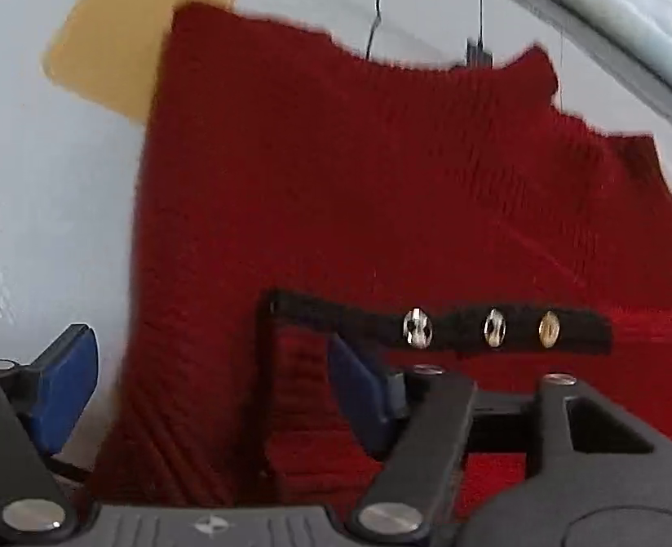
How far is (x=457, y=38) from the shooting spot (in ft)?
1.02

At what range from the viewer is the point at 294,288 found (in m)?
0.20

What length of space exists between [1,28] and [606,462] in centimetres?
23.1

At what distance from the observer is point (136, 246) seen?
0.20 meters

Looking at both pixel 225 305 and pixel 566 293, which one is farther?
pixel 566 293

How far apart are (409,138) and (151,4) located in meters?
0.12

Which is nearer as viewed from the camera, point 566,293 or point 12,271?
point 12,271

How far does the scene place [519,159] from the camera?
28.7cm

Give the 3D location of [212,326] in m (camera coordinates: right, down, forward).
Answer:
(-0.038, 0.017, 0.188)

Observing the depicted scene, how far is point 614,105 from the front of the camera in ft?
1.24

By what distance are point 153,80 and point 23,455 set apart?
0.18m

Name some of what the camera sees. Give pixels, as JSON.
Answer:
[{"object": "small dark red knitted garment", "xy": [364, 178]}]

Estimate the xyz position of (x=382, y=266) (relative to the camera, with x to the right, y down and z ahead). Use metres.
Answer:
(0.017, -0.002, 0.225)

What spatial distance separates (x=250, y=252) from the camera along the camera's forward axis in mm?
200

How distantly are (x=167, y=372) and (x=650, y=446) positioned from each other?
0.459 feet

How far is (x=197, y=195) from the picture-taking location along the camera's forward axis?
200mm

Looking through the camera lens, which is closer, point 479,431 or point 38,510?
point 38,510

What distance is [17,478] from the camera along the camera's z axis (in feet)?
0.21
